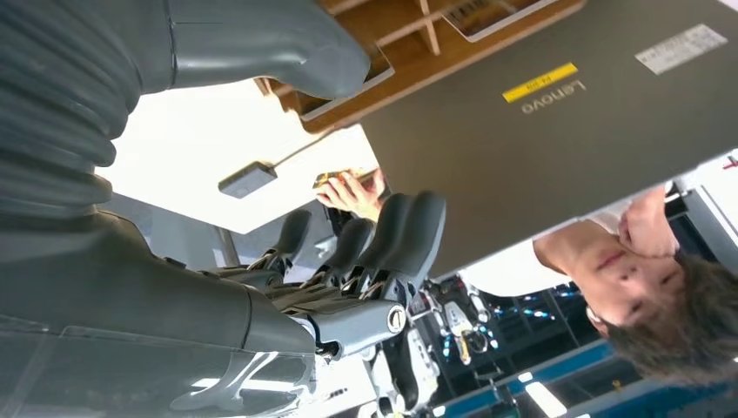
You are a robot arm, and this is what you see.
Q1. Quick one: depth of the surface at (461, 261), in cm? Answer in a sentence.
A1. From where the picture was taken, the surface at (461, 261) is about 30.1 centimetres away.

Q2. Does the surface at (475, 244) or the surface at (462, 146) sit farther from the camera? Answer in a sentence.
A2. When the surface at (475, 244) and the surface at (462, 146) are compared by camera distance, the farther is the surface at (462, 146).

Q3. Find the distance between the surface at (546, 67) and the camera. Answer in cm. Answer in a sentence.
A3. Measured from the camera, the surface at (546, 67) is 36.8 centimetres away.

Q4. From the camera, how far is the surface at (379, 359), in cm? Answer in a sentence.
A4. Seen from the camera, the surface at (379, 359) lies at a depth of 176.3 centimetres.

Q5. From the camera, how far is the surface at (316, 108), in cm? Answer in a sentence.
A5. The surface at (316, 108) is at a depth of 22.9 centimetres.

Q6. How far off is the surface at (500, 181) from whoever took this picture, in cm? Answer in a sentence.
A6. Along the camera's viewing axis, the surface at (500, 181) is 32.5 centimetres out.

